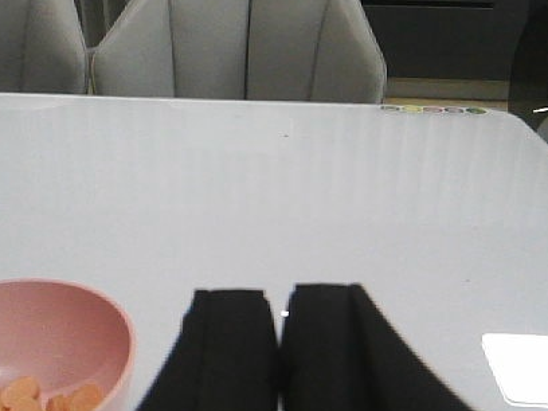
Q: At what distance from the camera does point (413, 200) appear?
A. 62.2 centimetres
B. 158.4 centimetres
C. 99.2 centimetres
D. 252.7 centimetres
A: A. 62.2 centimetres
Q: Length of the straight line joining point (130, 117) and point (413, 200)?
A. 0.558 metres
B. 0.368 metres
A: B. 0.368 metres
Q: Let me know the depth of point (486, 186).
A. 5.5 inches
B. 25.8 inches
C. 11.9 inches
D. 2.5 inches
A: B. 25.8 inches
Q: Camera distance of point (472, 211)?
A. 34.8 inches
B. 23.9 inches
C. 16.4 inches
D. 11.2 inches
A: B. 23.9 inches
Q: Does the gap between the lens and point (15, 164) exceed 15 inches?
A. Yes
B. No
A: A. Yes
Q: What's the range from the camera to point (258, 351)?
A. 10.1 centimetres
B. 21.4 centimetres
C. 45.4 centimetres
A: A. 10.1 centimetres
